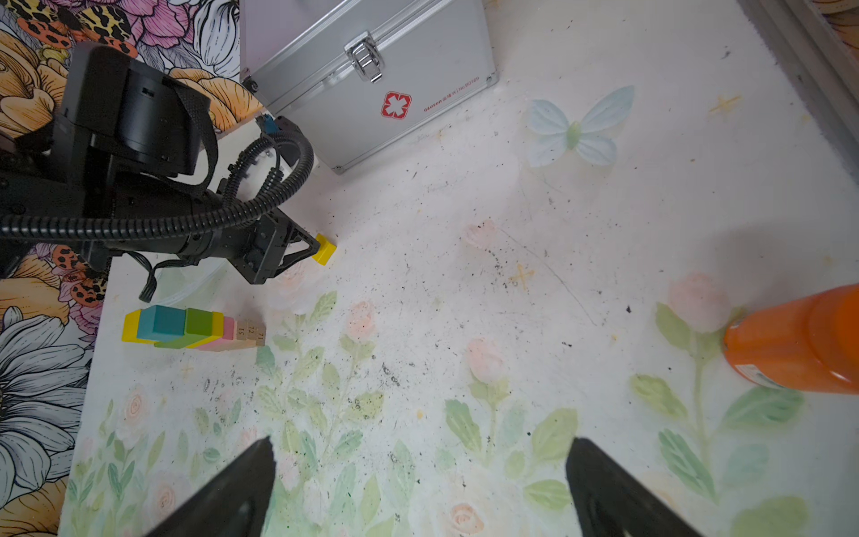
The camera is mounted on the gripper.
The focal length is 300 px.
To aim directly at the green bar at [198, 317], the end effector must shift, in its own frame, down.
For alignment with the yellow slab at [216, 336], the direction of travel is left.
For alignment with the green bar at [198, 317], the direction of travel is left.
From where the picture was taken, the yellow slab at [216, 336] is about 38 centimeters away.
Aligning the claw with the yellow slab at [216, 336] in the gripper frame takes 25 centimeters to the left and 14 centimeters down.
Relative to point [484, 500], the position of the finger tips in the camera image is higher.
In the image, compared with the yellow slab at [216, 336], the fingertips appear lower.
